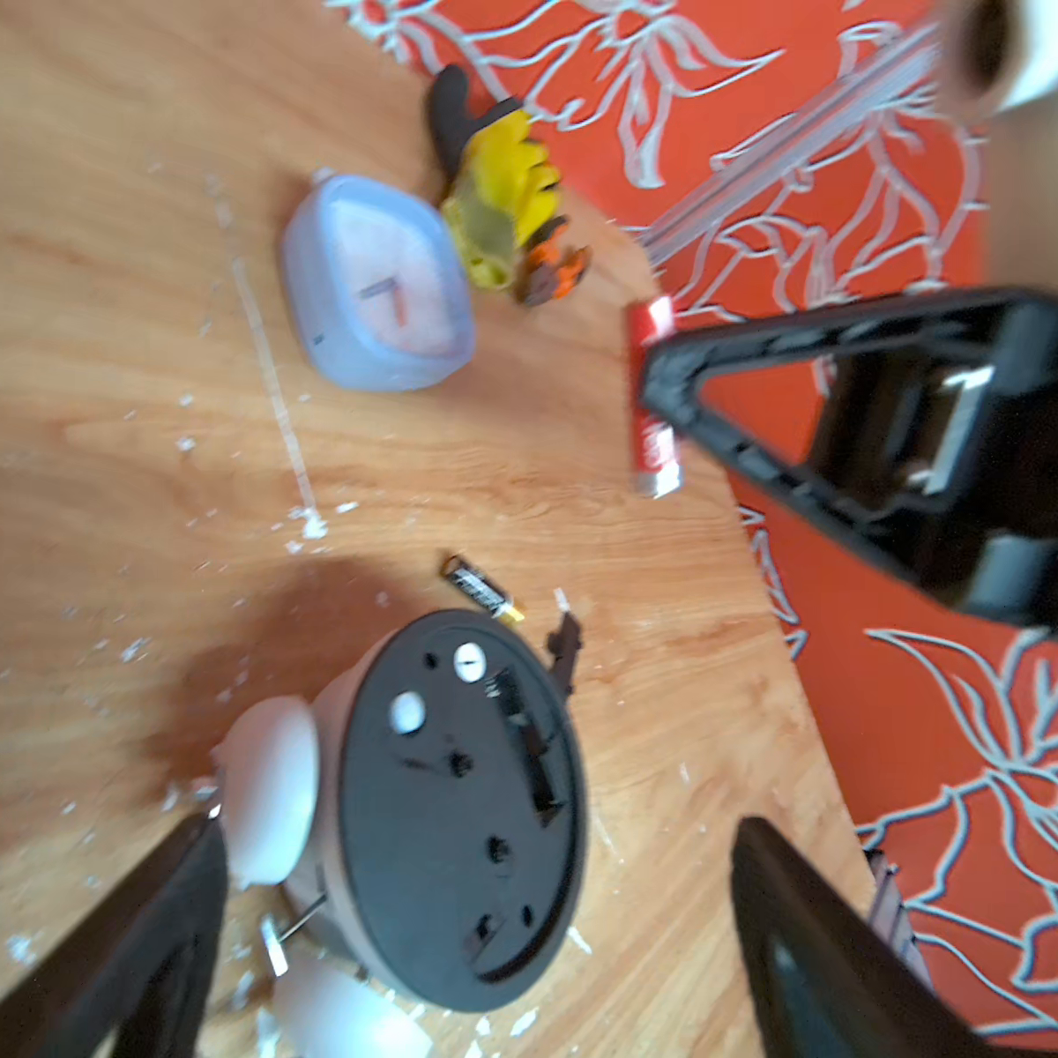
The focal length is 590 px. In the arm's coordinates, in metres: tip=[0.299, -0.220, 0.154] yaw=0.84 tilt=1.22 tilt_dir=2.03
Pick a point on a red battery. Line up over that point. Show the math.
Red battery: pixel (656, 457)
Where the gripper would land: (166, 889)
Error right in the picture ≈ 0.044 m
Error up in the picture ≈ 0.089 m
Picture right, in the arm's axes = (cos(yaw), sin(yaw)) = (cos(0.84), sin(0.84)) = (0.667, 0.745)
Picture up, in the arm's axes = (-sin(yaw), cos(yaw)) = (-0.745, 0.667)
Move = error right * picture right + error up * picture up = 0.044 * (0.667, 0.745) + 0.089 * (-0.745, 0.667) = (-0.037, 0.092) m
Goal = tip + move = (0.299, -0.220) + (-0.037, 0.092) = (0.262, -0.128) m
Distance to move = sqrt((-0.037)^2 + 0.092^2) = 0.099 m
Lined up to begin with (within 0.02 m)? 0.099 >= 0.02, so no
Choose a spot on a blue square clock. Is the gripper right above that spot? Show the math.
Blue square clock: pixel (378, 285)
Where the gripper would land: (166, 889)
Error right in the picture ≈ 0.014 m
Error up in the picture ≈ 0.234 m
Picture right, in the arm's axes = (cos(yaw), sin(yaw)) = (cos(0.84), sin(0.84)) = (0.667, 0.745)
Picture up, in the arm's axes = (-sin(yaw), cos(yaw)) = (-0.745, 0.667)
Move = error right * picture right + error up * picture up = 0.014 * (0.667, 0.745) + 0.234 * (-0.745, 0.667) = (-0.165, 0.167) m
Goal = tip + move = (0.299, -0.220) + (-0.165, 0.167) = (0.134, -0.053) m
Distance to move = sqrt((-0.165)^2 + 0.167^2) = 0.235 m
Lined up (within 0.02 m)? 0.235 >= 0.02, so no
